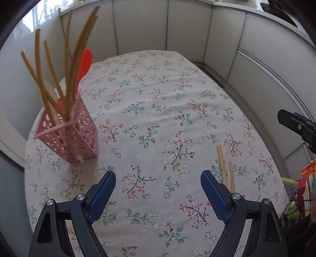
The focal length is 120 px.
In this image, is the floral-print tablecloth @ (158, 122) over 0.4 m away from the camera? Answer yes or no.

No

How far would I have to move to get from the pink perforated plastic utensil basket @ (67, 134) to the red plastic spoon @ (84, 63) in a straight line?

A straight line from the pink perforated plastic utensil basket @ (67, 134) to the red plastic spoon @ (84, 63) would be 0.108 m long.

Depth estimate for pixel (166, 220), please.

The depth of pixel (166, 220) is 0.152 m.

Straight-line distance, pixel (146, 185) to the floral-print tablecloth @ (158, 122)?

As the crow flies, pixel (146, 185) to the floral-print tablecloth @ (158, 122) is 0.127 m.

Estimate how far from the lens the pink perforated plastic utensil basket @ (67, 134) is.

The depth of the pink perforated plastic utensil basket @ (67, 134) is 0.128 m.

